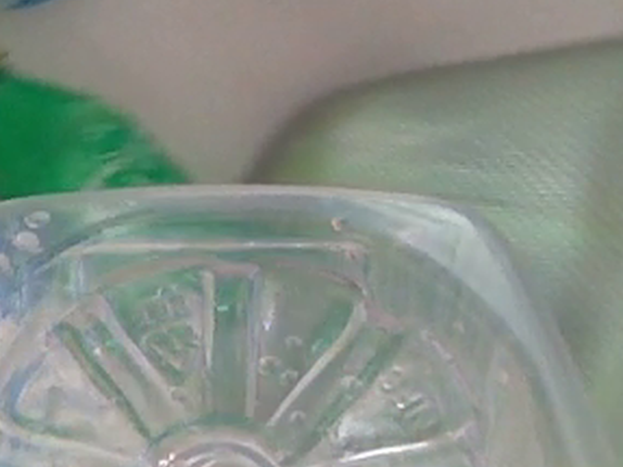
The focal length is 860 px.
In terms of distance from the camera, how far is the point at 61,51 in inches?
12.86

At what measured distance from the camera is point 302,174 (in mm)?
369

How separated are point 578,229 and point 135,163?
5.65 inches

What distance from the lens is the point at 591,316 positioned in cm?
24.2

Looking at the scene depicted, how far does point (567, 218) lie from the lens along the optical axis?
26.2 centimetres

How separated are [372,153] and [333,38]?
10.5cm

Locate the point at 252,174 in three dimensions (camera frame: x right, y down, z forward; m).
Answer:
(-0.028, -0.027, 0.394)

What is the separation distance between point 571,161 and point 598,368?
0.231ft

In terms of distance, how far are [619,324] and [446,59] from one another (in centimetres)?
28.6

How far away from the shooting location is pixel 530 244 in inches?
10.54

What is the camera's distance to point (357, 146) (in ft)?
1.162

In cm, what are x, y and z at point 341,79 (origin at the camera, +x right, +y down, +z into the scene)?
(1.5, -7.8, 43.2)

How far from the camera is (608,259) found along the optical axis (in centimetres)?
24.5

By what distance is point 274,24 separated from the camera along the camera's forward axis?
15.75 inches

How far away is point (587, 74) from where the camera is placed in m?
0.295

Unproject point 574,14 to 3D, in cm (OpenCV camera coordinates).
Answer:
(17.0, -14.4, 57.2)

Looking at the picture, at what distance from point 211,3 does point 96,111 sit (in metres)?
0.107

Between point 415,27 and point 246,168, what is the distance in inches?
5.51
